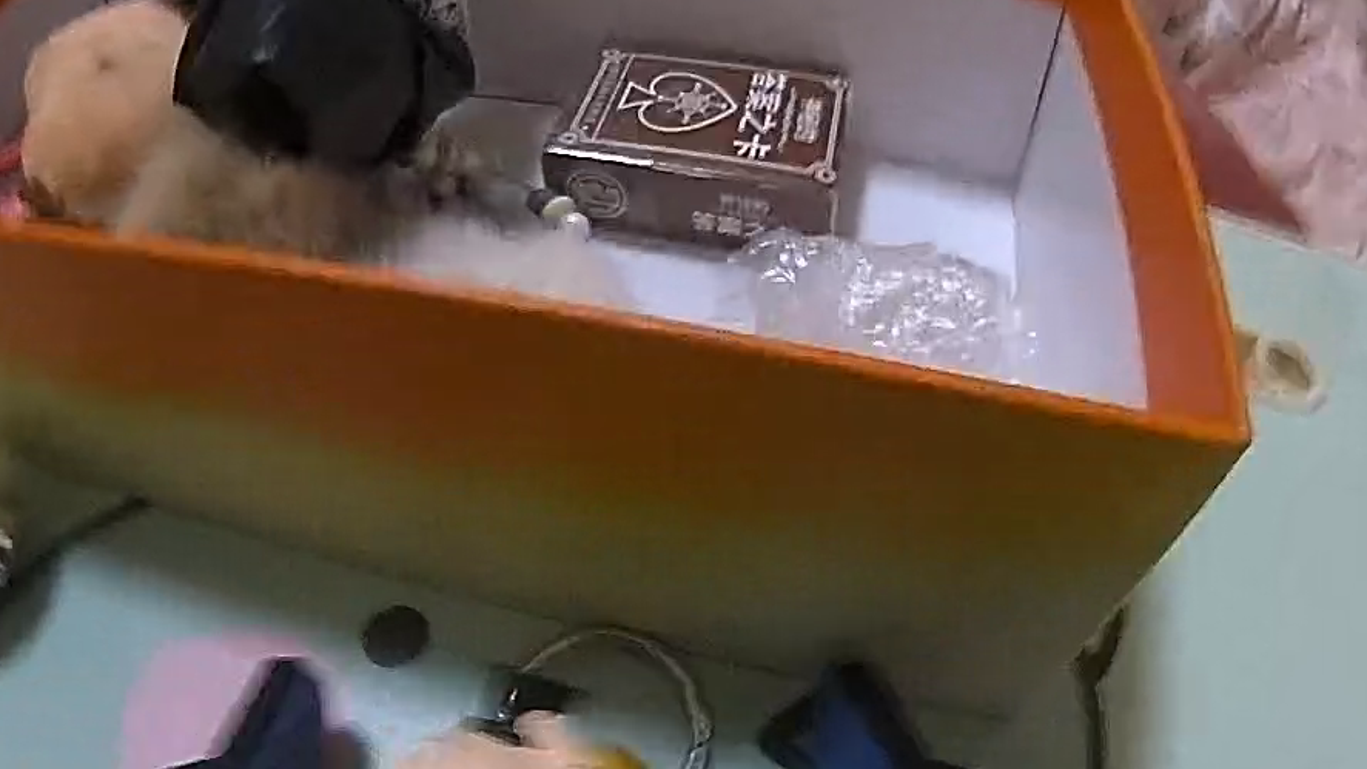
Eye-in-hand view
1. If the arms must not cross, with one working from the image's left and the other from its right, which object goes to the right arm, the tan plush or the brown card pack?
The brown card pack.
2. Which direction should the brown card pack be nudged, left or right, to bring it sideways toward the tan plush in the picture?
Left.
3. On a centred gripper, which side is a bumper pad against the black bag at pixel (x=322, y=22) least needed, right or left?
Right.
